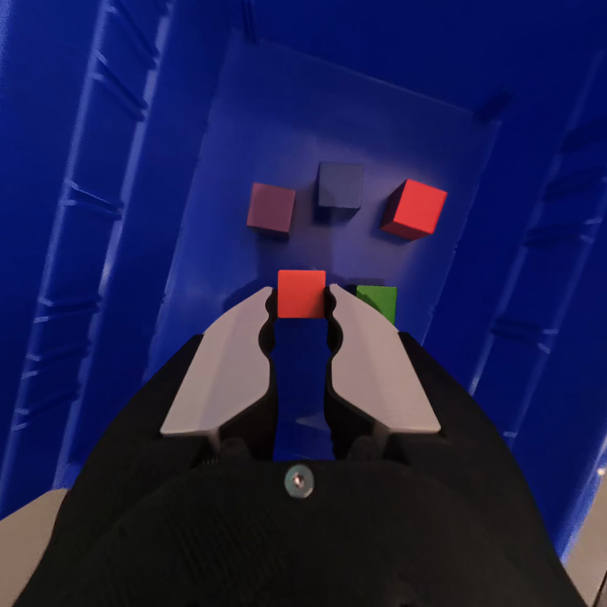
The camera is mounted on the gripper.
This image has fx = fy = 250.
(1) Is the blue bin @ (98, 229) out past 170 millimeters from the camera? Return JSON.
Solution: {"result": false}
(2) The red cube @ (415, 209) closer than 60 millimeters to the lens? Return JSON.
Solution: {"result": false}
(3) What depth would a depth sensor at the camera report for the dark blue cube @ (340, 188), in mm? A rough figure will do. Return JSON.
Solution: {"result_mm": 145}
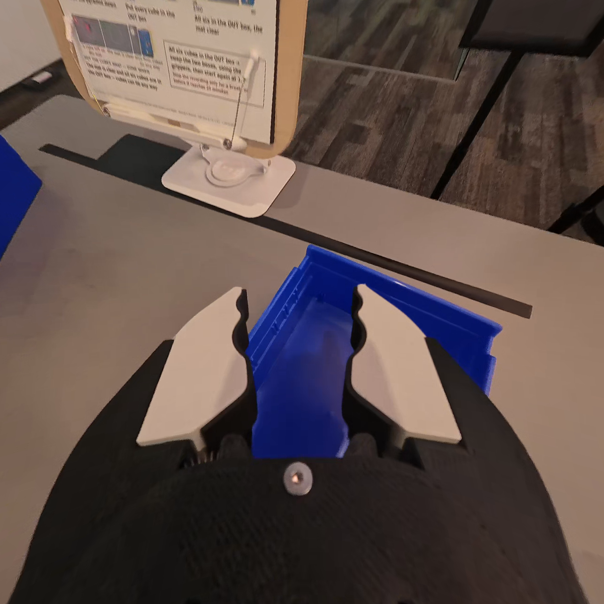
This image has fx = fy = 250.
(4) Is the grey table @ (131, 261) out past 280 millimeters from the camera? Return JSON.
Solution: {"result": true}
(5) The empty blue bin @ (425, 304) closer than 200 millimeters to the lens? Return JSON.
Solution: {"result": false}
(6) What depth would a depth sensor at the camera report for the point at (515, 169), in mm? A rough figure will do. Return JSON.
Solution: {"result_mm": 1528}
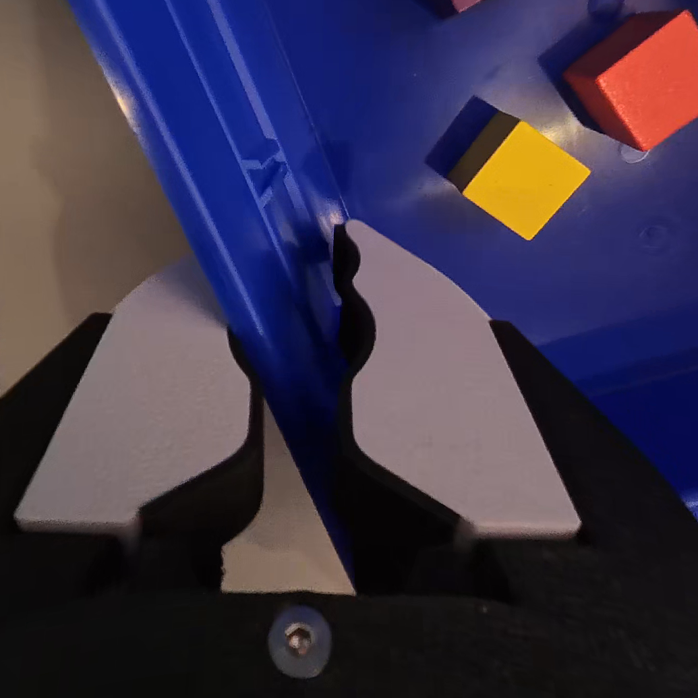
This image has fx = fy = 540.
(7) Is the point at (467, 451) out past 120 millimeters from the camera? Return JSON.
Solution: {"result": false}
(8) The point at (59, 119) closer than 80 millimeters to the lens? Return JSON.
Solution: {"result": false}
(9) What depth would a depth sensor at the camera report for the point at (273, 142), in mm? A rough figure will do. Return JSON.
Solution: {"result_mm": 122}
